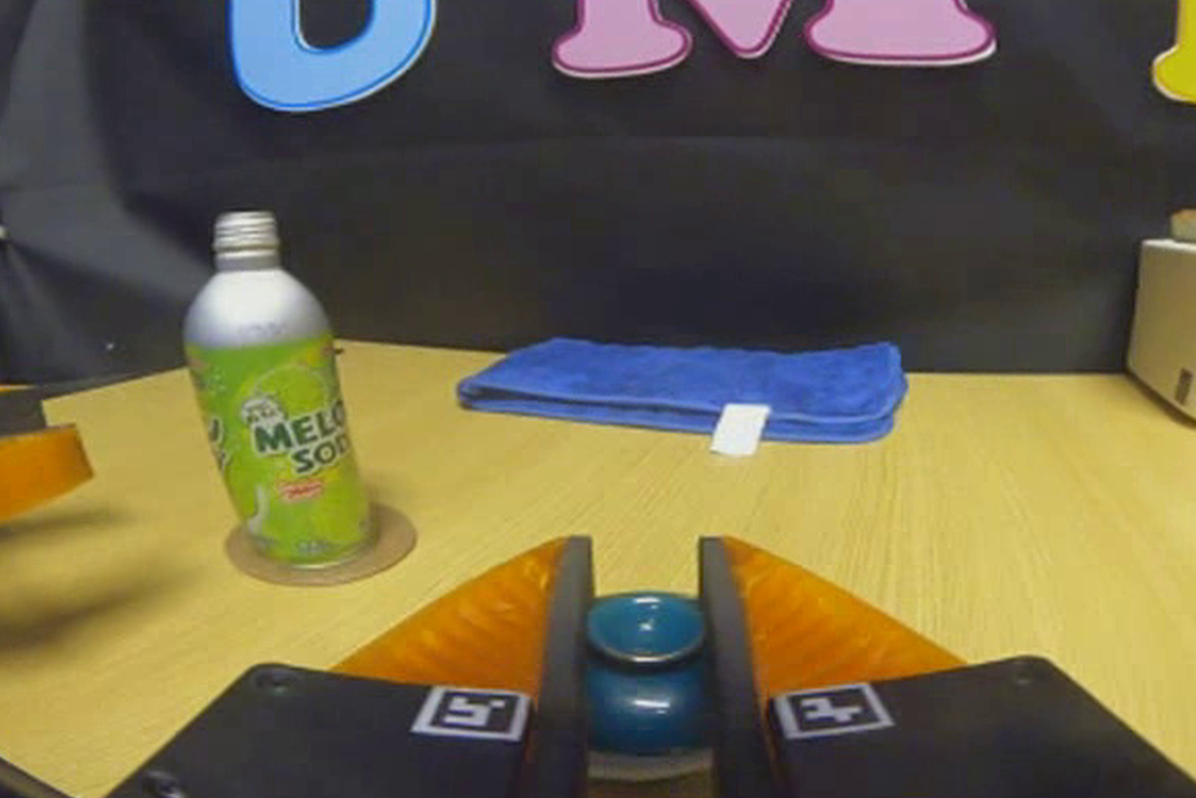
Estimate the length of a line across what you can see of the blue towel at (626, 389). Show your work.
Actual size ≈ 35.1 cm
Opposite edges: (458, 386), (904, 394)
Size in the image = √((904 − 458)² + (394 − 386)²) = 446 px
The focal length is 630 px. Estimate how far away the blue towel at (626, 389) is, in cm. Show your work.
Distance = focal length × actual size / size in the image = 630 × 35.1 / 446 = 49.6 cm
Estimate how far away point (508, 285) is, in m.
0.605
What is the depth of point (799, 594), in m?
0.112
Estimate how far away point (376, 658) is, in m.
0.082
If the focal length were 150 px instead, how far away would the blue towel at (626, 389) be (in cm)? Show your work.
Distance = focal length × actual size / size in the image = 150 × 35.1 / 446 = 11.8 cm
